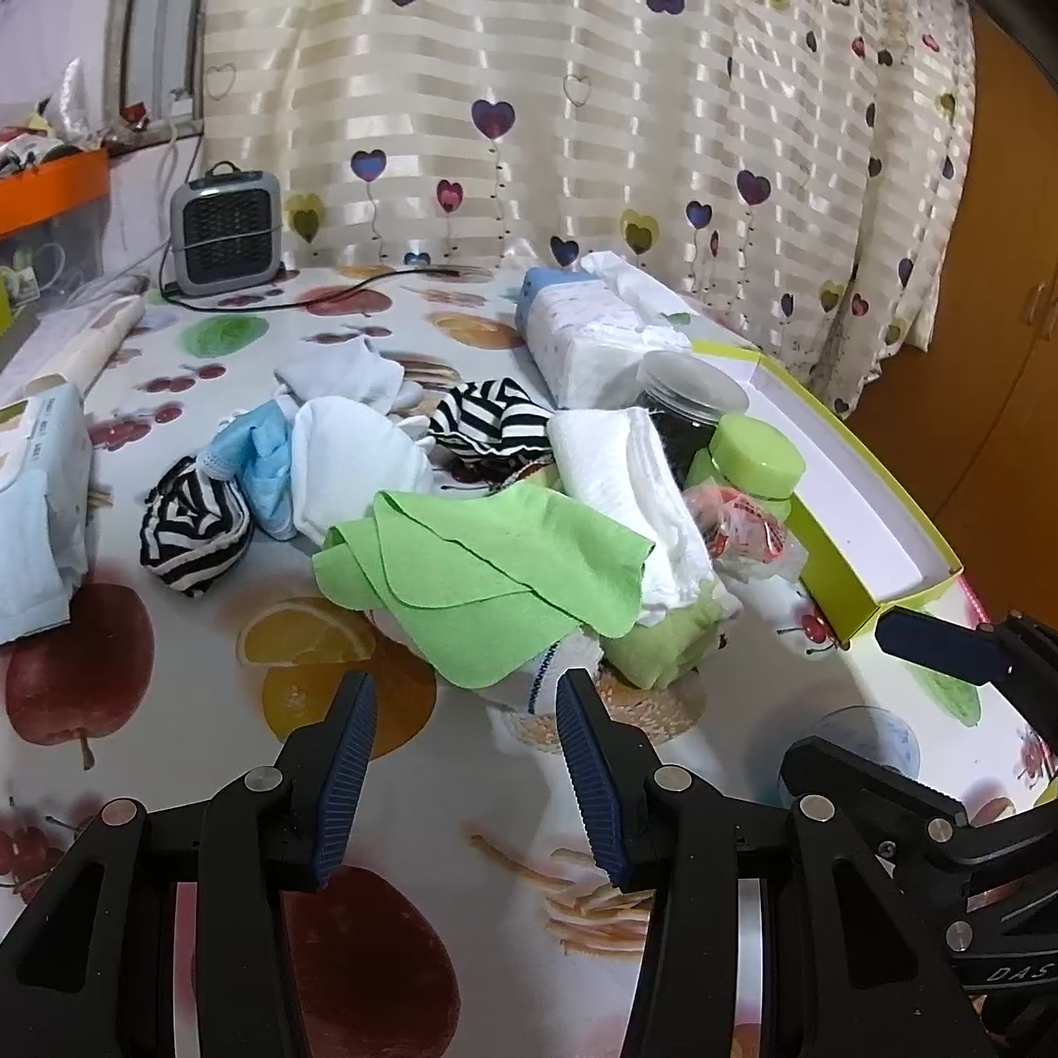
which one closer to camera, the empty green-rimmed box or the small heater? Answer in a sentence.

Between the empty green-rimmed box and the small heater, the lens is nearest to the empty green-rimmed box.

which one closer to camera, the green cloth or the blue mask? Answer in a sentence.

Between the green cloth and the blue mask, the lens is nearest to the green cloth.

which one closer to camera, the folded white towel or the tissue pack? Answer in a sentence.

Between the folded white towel and the tissue pack, the lens is nearest to the folded white towel.

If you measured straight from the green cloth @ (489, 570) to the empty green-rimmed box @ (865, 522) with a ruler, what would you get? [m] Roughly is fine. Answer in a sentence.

The green cloth and the empty green-rimmed box sit about 0.32 m from each other.

